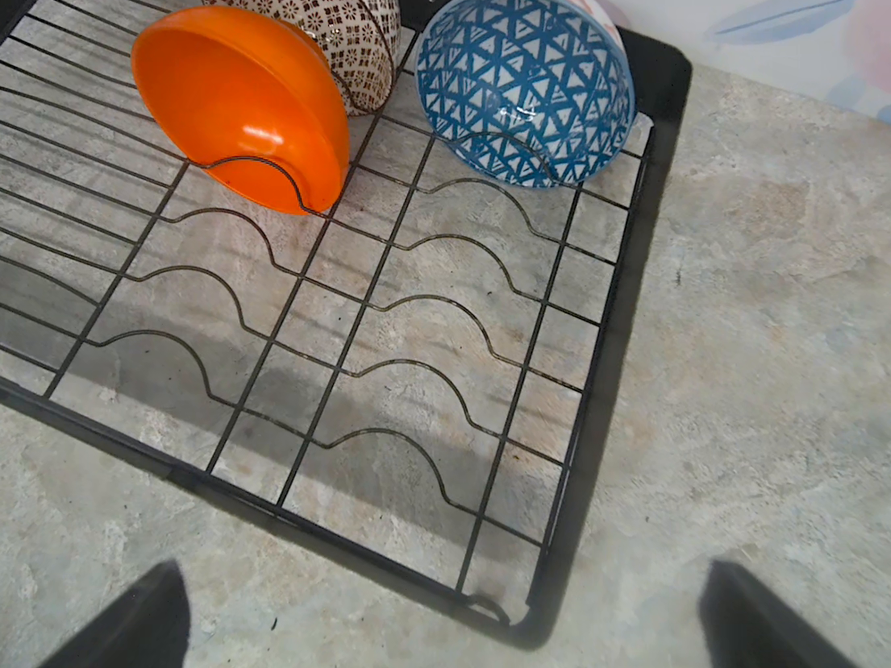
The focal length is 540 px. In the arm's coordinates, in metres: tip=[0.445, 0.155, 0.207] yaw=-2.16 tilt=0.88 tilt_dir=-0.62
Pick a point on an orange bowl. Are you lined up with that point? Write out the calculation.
Orange bowl: at (239, 89)
Where the gripper would land if it went straight down: (424, 555)
Error right in the image: about -0.102 m
Error up in the image: about 0.210 m
Image right, in the arm's axes = (cos(yaw), sin(yaw)) = (cos(-2.16), sin(-2.16)) = (-0.556, -0.831)
Image up, in the arm's axes = (-sin(yaw), cos(yaw)) = (0.831, -0.556)
Move = error right * image right + error up * image up = -0.102 * (-0.556, -0.831) + 0.210 * (0.831, -0.556) = (0.231, -0.032) m
New position = tip + move = (0.445, 0.155) + (0.231, -0.032) = (0.676, 0.123) m
Length of the move = sqrt(0.231^2 + (-0.032)^2) = 0.233 m
Lined up (within 0.02 m)? 0.233 >= 0.02, so no
